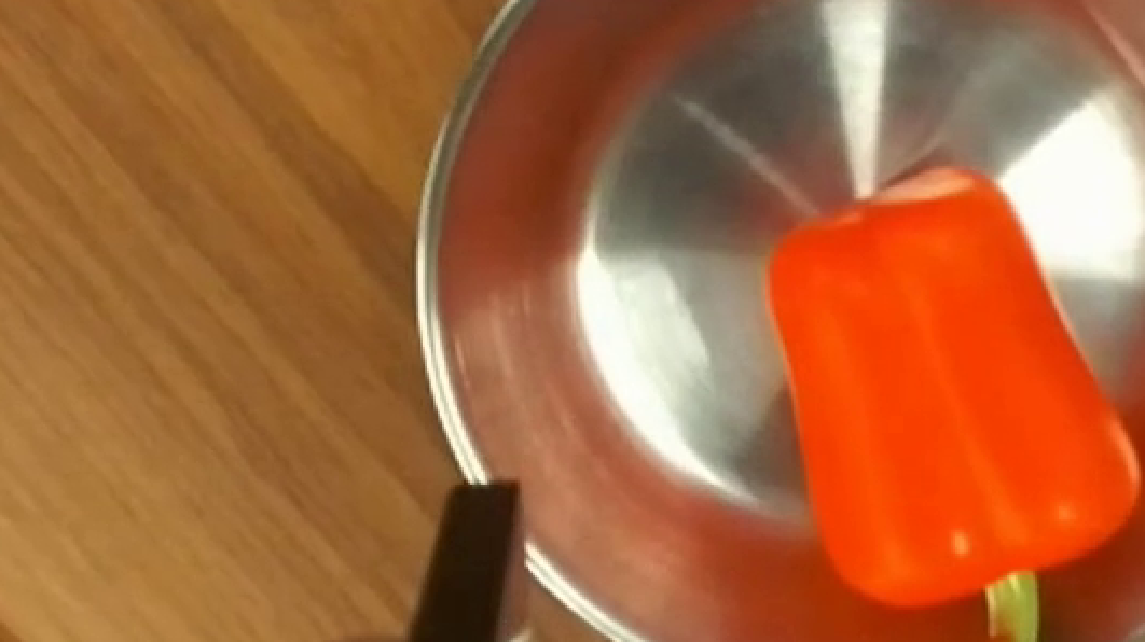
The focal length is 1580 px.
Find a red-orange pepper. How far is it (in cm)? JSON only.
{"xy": [952, 395], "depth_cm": 22.1}
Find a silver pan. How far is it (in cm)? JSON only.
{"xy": [520, 298], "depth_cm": 25.1}
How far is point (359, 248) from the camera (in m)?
0.266
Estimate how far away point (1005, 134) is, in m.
0.246
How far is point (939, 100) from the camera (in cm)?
24.5
